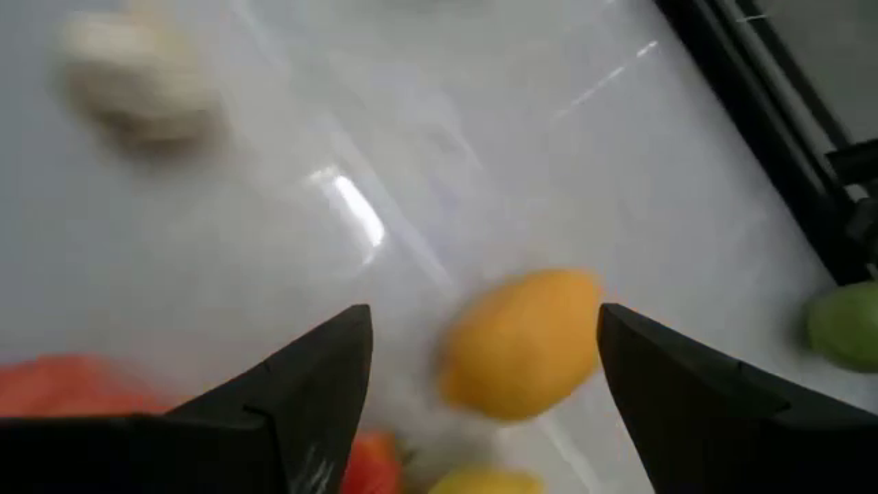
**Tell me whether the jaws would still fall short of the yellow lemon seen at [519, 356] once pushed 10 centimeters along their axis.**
no

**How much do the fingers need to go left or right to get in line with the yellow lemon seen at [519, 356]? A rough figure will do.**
2 centimeters to the right

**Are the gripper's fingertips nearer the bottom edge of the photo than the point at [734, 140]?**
yes

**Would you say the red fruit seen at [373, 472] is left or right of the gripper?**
left

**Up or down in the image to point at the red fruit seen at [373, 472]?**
down

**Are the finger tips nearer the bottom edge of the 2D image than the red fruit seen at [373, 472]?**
no

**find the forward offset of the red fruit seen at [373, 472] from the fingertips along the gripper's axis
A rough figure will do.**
3 centimeters

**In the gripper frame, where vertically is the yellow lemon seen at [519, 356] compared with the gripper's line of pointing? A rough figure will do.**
4 centimeters down

